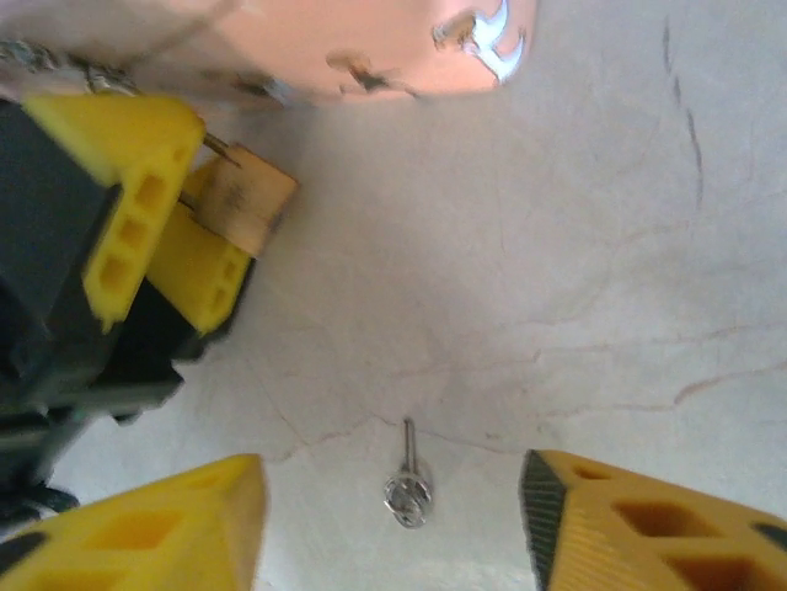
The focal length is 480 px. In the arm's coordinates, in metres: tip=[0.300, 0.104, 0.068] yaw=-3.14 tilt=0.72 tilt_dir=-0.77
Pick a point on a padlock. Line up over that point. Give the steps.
Padlock: at (247, 201)
Where the gripper would land: (499, 420)
Offset right in the picture ≈ -0.085 m
Offset up in the picture ≈ 0.071 m
Picture right, in the arm's axes = (cos(yaw), sin(yaw)) = (cos(-3.14), sin(-3.14)) = (-1.000, -0.002)
Picture up, in the arm's axes = (-sin(yaw), cos(yaw)) = (0.002, -1.000)
Move = offset right × picture right + offset up × picture up = -0.085 × (-1.000, -0.002) + 0.071 × (0.002, -1.000) = (0.085, -0.071) m
Target = tip + move = (0.300, 0.104) + (0.085, -0.071) = (0.385, 0.033) m
Distance to move = √(0.085² + (-0.071)²) = 0.111 m
Lined up before the move (within 0.02 m)? 0.111 ≥ 0.02, so no
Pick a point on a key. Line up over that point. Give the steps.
Key: at (406, 491)
Where the gripper would land: (499, 420)
Offset right in the picture ≈ -0.032 m
Offset up in the picture ≈ -0.027 m
Picture right, in the arm's axes = (cos(yaw), sin(yaw)) = (cos(-3.14), sin(-3.14)) = (-1.000, -0.002)
Picture up, in the arm's axes = (-sin(yaw), cos(yaw)) = (0.002, -1.000)
Move = offset right × picture right + offset up × picture up = -0.032 × (-1.000, -0.002) + (-0.027) × (0.002, -1.000) = (0.032, 0.027) m
Target = tip + move = (0.300, 0.104) + (0.032, 0.027) = (0.332, 0.131) m
Distance to move = √(0.032² + 0.027²) = 0.042 m
Lined up before the move (within 0.02 m)? 0.042 ≥ 0.02, so no
